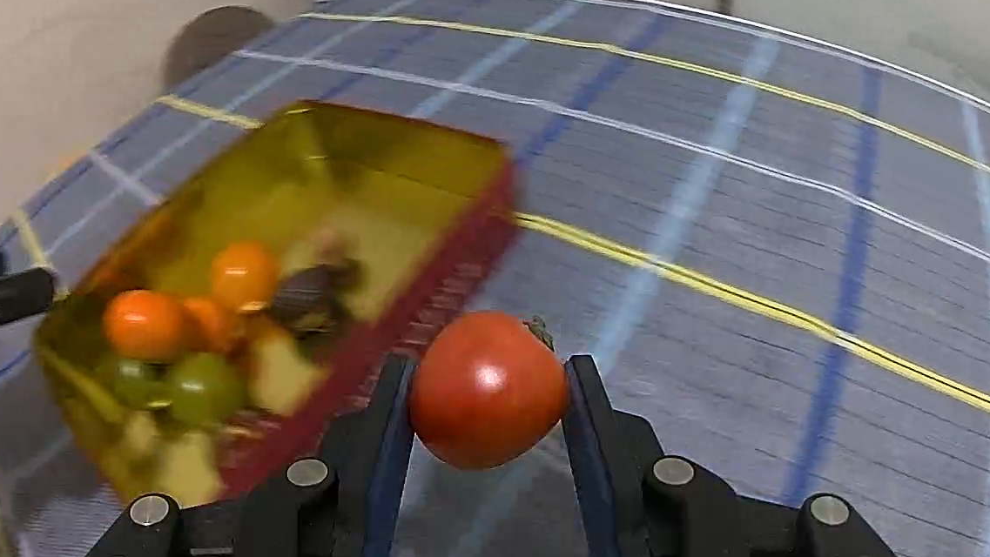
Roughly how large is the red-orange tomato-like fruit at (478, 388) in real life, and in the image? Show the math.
True size ≈ 3.0 cm
Edge pixels: (432, 342), (534, 444)
Size in the image = √((534 − 432)² + (444 − 342)²) = 144 px
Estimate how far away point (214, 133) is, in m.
0.43
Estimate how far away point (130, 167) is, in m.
0.41
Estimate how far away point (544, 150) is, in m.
0.33
